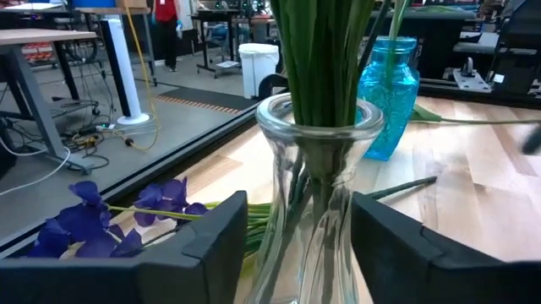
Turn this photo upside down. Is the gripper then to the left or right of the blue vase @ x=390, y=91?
Right
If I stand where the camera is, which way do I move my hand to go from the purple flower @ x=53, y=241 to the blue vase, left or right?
Right
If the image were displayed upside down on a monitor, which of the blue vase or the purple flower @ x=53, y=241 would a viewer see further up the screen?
The purple flower
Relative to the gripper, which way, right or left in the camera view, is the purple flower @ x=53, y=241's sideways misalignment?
Left
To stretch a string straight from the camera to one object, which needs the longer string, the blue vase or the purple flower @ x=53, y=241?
The blue vase
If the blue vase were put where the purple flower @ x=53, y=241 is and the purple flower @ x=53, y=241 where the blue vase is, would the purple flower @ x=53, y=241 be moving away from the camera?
Yes
